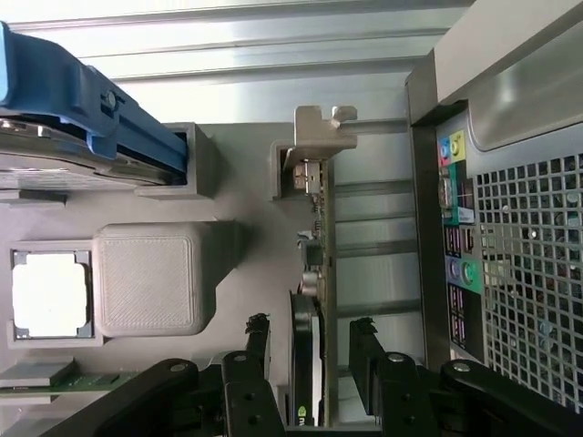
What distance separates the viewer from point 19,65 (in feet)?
0.229

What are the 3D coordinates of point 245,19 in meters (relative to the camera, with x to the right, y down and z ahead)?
(-0.029, -0.133, 0.232)

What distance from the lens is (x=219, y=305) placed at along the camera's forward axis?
0.758 feet

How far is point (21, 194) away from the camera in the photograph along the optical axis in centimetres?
18.9

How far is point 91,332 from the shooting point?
0.216 metres

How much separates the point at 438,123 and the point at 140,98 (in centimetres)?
18.8

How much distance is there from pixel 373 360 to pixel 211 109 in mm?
186

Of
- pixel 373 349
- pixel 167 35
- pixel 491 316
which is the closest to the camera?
pixel 373 349

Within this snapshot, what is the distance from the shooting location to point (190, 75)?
0.233 meters

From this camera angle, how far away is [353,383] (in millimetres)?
238

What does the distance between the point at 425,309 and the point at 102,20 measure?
27.8 centimetres

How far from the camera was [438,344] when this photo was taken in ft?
0.722

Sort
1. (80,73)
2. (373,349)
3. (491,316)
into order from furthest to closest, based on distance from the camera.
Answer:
(491,316) → (373,349) → (80,73)

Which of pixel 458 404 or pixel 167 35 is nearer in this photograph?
pixel 458 404

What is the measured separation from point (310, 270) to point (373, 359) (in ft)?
0.190

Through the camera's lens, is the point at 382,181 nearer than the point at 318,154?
No

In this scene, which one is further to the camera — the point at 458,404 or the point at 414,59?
the point at 414,59

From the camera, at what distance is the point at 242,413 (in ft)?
0.246

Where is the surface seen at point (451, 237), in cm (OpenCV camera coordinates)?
(9.4, 0.8, 20.8)

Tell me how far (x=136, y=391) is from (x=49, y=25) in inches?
10.05

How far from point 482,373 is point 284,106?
0.189 metres

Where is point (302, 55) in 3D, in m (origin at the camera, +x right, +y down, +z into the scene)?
(0.008, -0.109, 0.233)

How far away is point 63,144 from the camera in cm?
9.5
